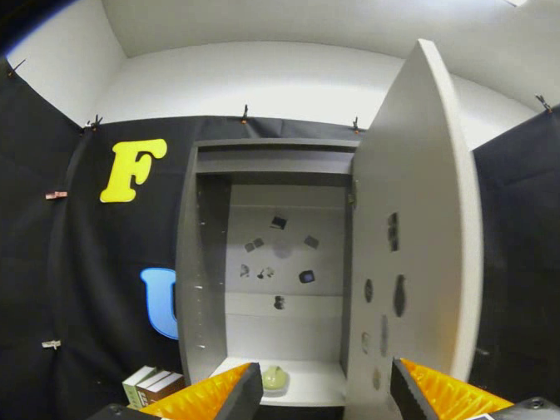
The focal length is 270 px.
Straight-line distance, the grey cabinet seen at 204,273 to the spot at 261,322: 261 mm.
Seen from the camera, the grey cabinet seen at 204,273 lies at a depth of 631 mm.
The direct distance between the spot at 268,208 and the spot at 142,363 works out to 815 mm.
